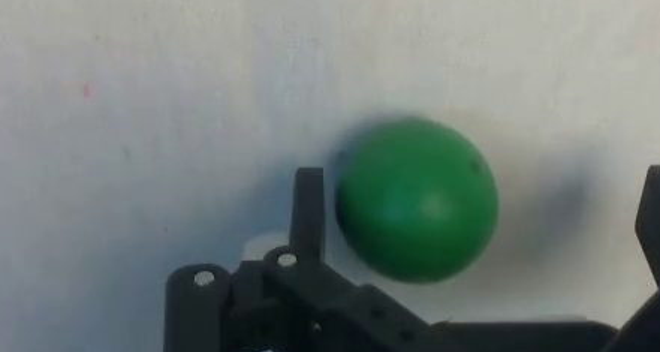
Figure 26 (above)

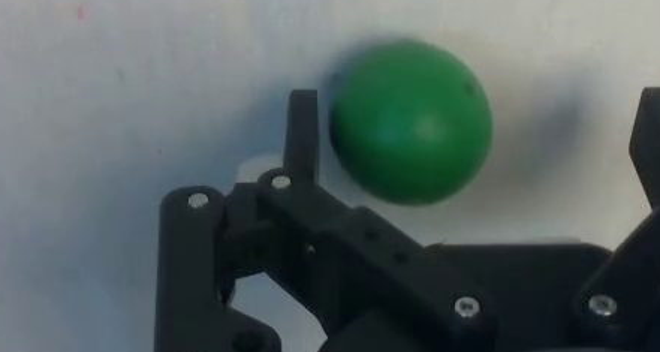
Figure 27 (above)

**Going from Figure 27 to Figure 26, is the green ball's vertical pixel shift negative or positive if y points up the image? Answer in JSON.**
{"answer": "negative"}

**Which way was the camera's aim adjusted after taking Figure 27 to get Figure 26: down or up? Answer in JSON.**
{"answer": "up"}

